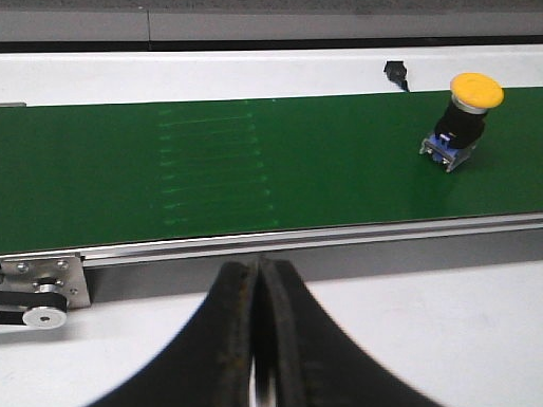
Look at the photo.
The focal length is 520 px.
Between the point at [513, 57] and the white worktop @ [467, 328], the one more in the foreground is the white worktop @ [467, 328].
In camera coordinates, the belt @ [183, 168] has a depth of 15.7 inches.
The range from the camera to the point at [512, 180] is 16.6 inches.
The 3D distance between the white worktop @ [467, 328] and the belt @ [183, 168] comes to 9.9 inches.
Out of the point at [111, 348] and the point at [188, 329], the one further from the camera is the point at [111, 348].
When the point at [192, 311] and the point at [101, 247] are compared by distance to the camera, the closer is the point at [101, 247].
